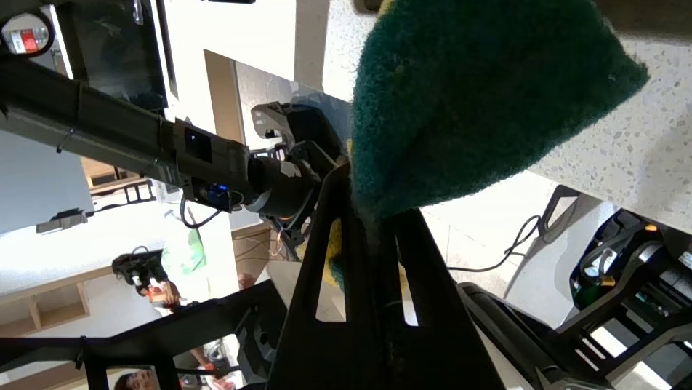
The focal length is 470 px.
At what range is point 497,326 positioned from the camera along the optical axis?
0.557m

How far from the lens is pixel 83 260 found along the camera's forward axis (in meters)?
3.063

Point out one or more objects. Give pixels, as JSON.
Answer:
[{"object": "sponge", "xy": [477, 68]}]

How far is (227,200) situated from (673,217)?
1.585 ft

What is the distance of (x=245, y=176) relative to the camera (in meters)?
0.620

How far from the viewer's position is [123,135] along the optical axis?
0.473 metres

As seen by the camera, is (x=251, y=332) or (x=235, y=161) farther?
(x=235, y=161)

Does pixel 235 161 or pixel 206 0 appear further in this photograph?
pixel 206 0

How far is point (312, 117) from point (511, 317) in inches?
71.54

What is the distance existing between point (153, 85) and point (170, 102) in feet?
0.281

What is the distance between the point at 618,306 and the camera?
0.938 m

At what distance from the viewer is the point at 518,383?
0.448 meters

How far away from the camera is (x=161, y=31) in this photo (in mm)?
1319

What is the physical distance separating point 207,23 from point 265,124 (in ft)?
5.009

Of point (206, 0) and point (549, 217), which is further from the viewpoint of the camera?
point (549, 217)

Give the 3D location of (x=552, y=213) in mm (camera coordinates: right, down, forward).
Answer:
(476, 44, 1113)

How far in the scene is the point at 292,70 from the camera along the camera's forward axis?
675mm

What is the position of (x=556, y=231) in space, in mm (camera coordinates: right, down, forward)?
(476, 84, 1090)
